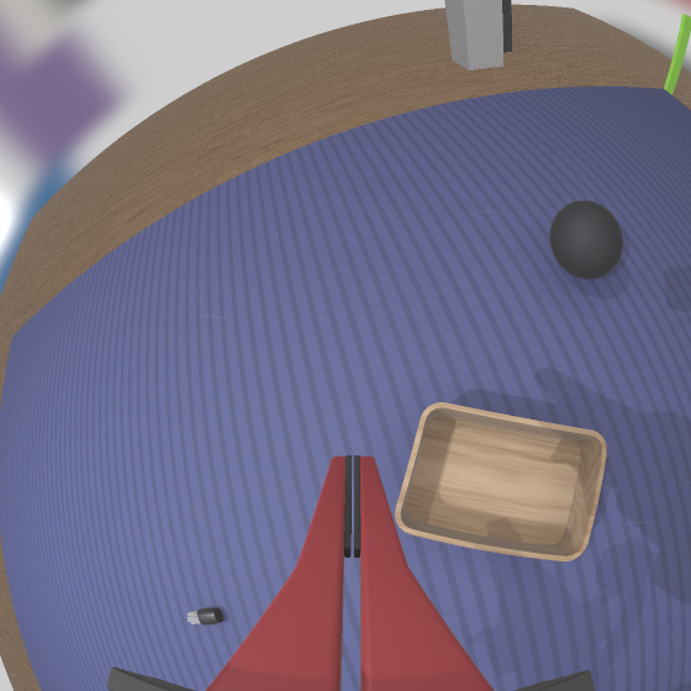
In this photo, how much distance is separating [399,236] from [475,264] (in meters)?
0.08

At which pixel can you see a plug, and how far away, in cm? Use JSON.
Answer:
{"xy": [205, 616], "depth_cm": 20.3}

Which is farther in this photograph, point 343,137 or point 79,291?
point 79,291

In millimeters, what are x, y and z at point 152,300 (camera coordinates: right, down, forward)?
(-241, -56, 367)

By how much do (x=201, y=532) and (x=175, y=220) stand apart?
405mm

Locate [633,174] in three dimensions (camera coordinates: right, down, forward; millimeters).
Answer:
(352, -209, 262)

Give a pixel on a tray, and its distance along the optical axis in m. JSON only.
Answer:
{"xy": [502, 483], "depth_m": 0.204}

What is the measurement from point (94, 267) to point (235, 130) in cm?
221.5

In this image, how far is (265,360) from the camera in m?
0.29

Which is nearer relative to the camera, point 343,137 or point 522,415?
point 522,415

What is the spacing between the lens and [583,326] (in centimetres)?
22.8

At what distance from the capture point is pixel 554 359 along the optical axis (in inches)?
8.92

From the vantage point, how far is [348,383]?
264 mm

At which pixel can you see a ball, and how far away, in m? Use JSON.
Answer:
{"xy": [586, 239], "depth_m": 0.195}

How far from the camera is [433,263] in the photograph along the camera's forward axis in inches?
11.19

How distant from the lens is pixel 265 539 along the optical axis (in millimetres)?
232

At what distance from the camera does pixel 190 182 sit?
1912 millimetres

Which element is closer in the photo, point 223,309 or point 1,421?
point 223,309

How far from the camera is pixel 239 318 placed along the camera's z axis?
31.6cm

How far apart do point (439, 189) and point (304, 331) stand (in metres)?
0.20
